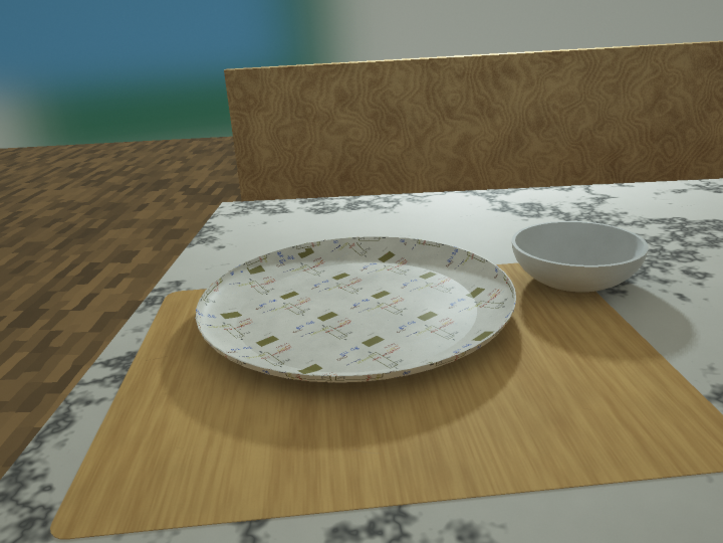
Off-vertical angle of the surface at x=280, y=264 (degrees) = 67
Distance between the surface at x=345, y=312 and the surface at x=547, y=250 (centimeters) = 21
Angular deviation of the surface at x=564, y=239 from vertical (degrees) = 31
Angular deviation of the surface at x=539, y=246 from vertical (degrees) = 37
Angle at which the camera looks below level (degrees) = 23
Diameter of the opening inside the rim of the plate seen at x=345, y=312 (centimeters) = 26
